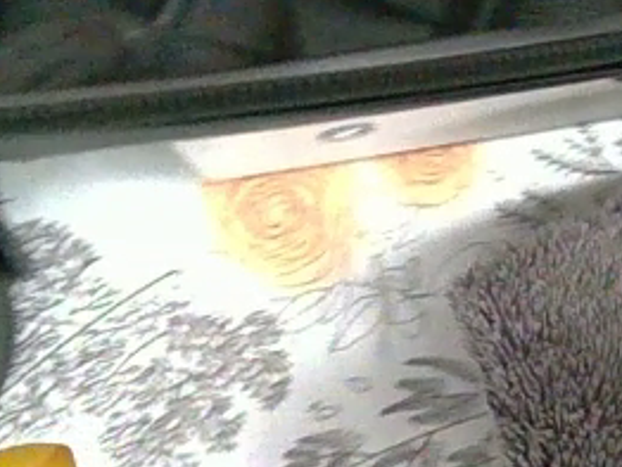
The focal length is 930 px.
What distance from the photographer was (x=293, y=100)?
5.39 inches

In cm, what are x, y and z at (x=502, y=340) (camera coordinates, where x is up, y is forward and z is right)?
(-2.1, 18.5, 3.8)

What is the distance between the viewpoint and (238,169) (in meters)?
0.215

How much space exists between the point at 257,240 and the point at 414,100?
3.73 inches

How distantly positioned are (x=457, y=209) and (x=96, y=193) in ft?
0.298

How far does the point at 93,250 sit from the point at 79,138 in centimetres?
8.1

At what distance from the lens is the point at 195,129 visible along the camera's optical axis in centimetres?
14.3

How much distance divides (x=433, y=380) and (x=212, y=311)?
58 mm

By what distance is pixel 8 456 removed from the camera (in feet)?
0.296

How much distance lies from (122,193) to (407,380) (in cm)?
8.3

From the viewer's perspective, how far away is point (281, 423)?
0.735 feet

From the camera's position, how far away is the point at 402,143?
0.219 meters

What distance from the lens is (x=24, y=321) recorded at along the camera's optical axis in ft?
0.699

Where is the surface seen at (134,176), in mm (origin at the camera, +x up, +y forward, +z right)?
(14, 223, -42)

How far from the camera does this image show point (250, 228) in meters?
0.228

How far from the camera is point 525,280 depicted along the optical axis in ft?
0.610

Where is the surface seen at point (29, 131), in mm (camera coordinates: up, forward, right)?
(15, 136, -41)
